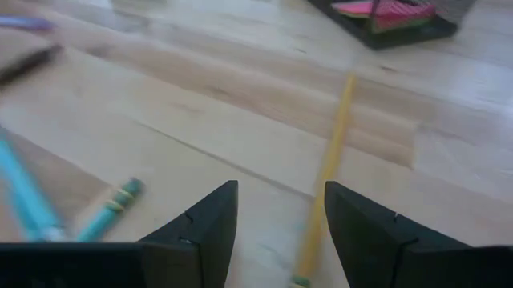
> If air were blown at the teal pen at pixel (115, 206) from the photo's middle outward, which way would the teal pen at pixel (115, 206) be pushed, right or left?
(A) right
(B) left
B
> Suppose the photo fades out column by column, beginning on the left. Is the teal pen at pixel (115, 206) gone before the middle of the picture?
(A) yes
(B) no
A
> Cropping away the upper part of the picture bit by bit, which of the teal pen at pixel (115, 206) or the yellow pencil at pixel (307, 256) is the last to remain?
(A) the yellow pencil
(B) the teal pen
A
